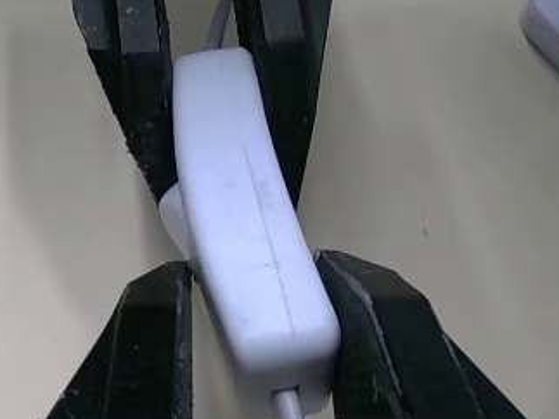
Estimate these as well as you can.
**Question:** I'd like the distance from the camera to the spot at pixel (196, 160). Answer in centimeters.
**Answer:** Approx. 10.1 cm.

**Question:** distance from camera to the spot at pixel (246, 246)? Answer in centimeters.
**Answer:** Approx. 9.2 cm.

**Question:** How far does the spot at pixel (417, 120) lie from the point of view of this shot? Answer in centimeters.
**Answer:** Approx. 21.5 cm.

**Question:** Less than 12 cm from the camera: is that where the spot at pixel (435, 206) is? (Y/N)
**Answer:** N.

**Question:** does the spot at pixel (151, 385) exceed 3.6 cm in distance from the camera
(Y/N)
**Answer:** Y.

